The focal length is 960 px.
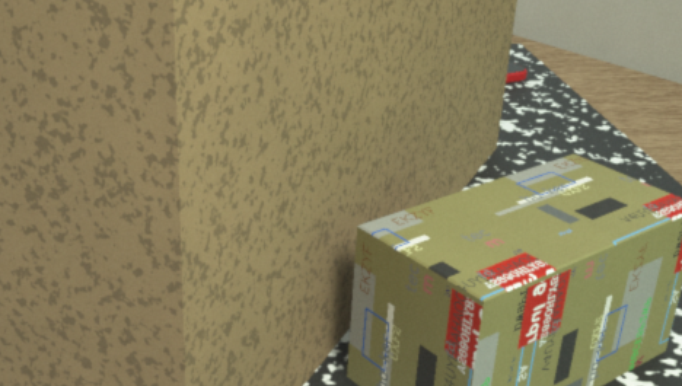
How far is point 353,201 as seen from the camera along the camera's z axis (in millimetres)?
419

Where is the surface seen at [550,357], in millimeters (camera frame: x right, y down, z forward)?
(83, 66, 383)

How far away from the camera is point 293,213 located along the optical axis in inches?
14.15

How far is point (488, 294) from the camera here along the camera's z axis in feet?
1.119

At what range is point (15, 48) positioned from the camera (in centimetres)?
28.2

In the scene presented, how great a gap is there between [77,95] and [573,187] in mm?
236

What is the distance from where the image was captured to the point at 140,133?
27.4 centimetres

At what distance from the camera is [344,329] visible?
447 mm

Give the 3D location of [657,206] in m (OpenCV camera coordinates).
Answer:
(0.135, 0.006, 0.415)

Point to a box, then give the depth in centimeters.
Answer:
(515, 297), 35.0 centimeters

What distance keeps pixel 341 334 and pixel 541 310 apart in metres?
0.111

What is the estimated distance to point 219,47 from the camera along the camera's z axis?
0.281 meters

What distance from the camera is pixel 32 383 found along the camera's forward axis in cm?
33.9
